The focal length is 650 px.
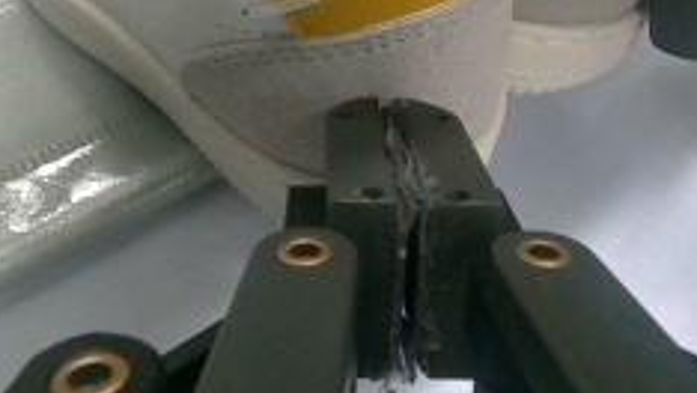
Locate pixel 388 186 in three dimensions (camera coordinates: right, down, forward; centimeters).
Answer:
(0.5, -0.1, 8.3)

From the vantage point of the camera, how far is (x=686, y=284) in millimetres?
165

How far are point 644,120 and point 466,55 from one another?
0.111 m

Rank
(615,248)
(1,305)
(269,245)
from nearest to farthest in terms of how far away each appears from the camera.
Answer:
1. (269,245)
2. (1,305)
3. (615,248)

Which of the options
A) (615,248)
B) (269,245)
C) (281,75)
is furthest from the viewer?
(615,248)

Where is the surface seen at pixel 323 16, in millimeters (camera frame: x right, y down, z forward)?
(-4, -27, 94)

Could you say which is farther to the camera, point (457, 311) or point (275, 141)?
point (275, 141)

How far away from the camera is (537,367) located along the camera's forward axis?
0.206 feet

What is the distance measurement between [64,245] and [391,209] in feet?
0.290

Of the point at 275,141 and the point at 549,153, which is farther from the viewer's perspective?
the point at 549,153

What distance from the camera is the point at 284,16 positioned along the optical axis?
0.308 ft

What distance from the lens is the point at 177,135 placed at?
156 millimetres

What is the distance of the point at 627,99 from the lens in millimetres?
193

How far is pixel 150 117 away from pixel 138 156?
0.038 feet

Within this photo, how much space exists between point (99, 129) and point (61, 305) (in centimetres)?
4.3

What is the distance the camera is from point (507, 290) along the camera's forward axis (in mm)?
70

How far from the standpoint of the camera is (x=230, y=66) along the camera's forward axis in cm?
10.5

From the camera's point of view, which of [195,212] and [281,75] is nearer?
[281,75]

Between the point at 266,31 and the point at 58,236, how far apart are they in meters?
0.073

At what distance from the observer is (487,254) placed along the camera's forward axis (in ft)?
0.252

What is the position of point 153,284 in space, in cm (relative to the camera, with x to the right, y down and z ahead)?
(-4.2, 1.9, 14.0)

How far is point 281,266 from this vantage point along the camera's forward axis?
7.3 centimetres

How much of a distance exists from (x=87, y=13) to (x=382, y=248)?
9.1cm
